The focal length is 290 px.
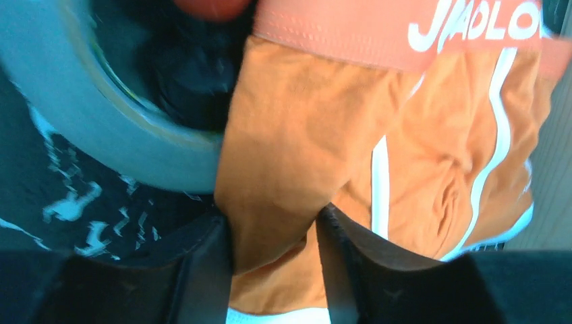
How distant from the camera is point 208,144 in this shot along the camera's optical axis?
11.2 cm

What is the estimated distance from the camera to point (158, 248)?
7.7 centimetres

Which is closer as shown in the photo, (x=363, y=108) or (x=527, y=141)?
(x=363, y=108)

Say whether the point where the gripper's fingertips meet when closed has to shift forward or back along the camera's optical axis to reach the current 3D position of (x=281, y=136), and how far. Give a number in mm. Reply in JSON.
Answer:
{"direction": "back", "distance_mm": 42}

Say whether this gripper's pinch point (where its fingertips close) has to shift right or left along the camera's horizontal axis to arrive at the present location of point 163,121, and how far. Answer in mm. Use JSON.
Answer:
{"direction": "left", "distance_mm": 41}

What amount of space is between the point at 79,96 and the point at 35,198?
5.1cm

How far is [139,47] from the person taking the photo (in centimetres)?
11.0

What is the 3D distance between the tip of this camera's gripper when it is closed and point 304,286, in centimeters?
5.7

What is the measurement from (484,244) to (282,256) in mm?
217

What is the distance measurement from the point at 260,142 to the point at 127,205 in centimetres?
7.0

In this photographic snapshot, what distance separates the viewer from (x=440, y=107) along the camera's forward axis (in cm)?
17.8

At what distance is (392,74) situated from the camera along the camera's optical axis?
113 millimetres

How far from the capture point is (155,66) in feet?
0.358

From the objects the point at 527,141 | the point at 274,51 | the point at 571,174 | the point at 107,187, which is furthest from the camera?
the point at 571,174

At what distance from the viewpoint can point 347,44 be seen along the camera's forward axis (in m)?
0.103

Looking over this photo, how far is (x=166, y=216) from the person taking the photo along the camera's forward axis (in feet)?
0.457

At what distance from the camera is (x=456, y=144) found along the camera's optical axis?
0.189m

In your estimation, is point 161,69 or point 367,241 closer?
point 367,241

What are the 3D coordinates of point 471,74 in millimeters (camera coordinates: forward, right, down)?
(181, 120, -57)

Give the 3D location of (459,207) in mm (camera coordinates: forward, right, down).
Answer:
(216, 134, 32)

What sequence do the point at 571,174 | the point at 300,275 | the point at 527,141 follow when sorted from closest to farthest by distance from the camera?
1. the point at 300,275
2. the point at 527,141
3. the point at 571,174

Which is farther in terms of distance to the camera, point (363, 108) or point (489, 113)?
point (489, 113)

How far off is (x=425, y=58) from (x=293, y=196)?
7.9 centimetres

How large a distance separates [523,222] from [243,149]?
11.19 inches

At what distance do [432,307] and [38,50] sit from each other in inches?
4.65

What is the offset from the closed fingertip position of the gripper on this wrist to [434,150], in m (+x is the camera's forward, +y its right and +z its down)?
(0.036, 0.100, -0.027)

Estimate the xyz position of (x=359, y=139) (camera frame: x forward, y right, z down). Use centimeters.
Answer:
(11.4, 3.1, -1.0)
